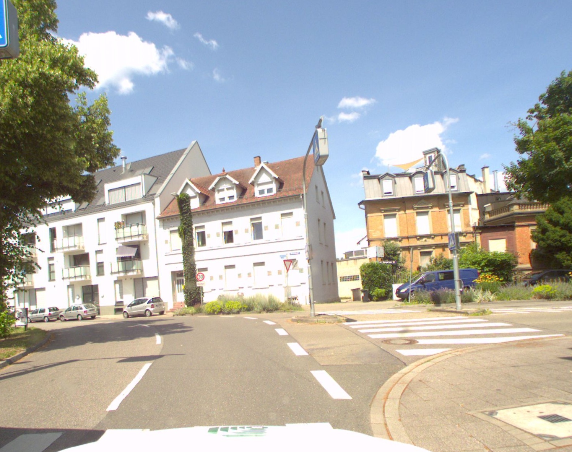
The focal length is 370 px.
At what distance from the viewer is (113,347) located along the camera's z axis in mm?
9299

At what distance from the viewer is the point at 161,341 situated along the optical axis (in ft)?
33.1

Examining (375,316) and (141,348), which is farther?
(375,316)

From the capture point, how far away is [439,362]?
21.7 ft

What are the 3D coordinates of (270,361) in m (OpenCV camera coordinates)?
(-0.30, 2.55, 6.83)

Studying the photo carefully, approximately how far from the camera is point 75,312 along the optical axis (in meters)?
30.2

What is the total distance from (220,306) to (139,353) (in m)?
14.8

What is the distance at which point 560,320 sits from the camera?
431 inches

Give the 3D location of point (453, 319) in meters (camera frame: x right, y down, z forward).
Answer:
(5.09, 2.89, 12.02)

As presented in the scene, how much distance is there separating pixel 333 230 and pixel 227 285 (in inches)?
548

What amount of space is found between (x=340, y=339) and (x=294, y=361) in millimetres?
2600

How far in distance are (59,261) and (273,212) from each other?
23.6 meters

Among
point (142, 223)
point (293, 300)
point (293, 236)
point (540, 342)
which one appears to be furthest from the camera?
point (142, 223)

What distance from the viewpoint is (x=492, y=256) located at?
1089 inches

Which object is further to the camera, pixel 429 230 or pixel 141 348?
pixel 429 230

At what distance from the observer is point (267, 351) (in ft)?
25.9

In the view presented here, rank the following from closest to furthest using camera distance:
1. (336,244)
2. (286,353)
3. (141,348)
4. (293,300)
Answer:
(286,353) < (141,348) < (293,300) < (336,244)

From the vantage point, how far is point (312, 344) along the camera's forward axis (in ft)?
28.3

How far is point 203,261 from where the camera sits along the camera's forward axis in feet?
102

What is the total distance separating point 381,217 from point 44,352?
2724 cm

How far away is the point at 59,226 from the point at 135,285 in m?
11.3

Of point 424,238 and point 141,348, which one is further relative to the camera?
point 424,238

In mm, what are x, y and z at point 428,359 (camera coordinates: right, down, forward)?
(2541, 2402, 6893)
